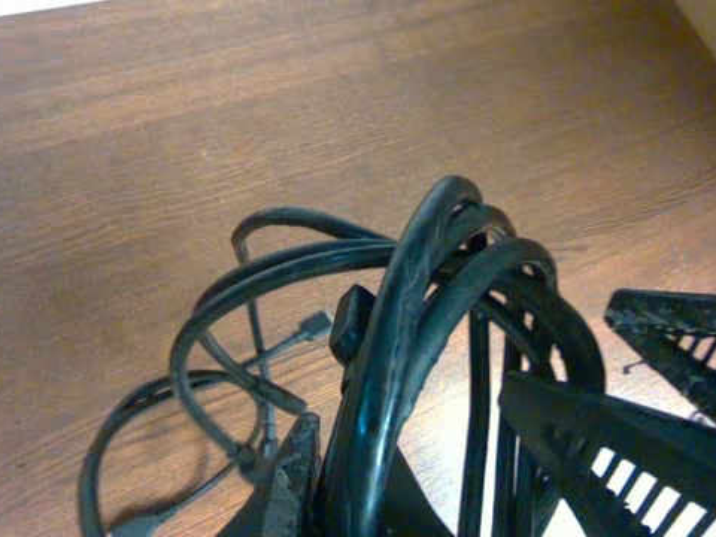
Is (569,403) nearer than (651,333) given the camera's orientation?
Yes

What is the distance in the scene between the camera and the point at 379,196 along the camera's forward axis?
0.483m

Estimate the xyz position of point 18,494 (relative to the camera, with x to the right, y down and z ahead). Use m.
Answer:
(-0.241, 0.160, 0.335)

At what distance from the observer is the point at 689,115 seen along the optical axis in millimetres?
634

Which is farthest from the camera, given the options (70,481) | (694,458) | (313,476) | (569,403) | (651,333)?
(70,481)

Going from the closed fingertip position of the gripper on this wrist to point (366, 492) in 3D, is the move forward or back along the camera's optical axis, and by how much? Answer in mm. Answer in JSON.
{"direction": "back", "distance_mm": 30}

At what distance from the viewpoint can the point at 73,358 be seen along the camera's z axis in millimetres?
371

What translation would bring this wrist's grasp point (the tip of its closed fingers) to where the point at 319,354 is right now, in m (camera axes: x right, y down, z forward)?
(-0.030, 0.040, 0.323)

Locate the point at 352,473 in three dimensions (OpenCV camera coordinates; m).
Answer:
(-0.001, 0.029, 0.067)

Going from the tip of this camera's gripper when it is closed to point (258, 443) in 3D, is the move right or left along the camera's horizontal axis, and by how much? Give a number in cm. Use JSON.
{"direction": "left", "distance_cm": 7.7}

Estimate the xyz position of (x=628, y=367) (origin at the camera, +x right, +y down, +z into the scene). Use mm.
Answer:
(271, 99, 486)

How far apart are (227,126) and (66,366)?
255mm

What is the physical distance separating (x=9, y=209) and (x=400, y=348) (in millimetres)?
439

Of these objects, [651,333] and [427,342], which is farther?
[651,333]

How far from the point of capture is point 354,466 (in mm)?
68

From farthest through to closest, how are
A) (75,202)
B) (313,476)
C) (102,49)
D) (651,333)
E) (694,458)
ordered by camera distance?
1. (102,49)
2. (75,202)
3. (651,333)
4. (694,458)
5. (313,476)

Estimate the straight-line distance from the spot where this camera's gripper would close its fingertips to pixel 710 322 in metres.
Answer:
0.131

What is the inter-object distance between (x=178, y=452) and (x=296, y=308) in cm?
14.7

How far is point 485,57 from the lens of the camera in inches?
22.76

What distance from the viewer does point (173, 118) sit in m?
0.455

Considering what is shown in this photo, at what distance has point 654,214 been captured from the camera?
1.850 ft

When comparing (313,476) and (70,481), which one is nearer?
(313,476)

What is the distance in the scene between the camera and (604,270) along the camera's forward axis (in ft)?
1.709

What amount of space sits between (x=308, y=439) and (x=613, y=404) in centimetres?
7.5

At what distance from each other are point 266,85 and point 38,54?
8.29 inches

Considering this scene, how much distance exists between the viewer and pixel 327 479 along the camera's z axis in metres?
0.069

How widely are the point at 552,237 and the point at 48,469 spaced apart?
49.8cm
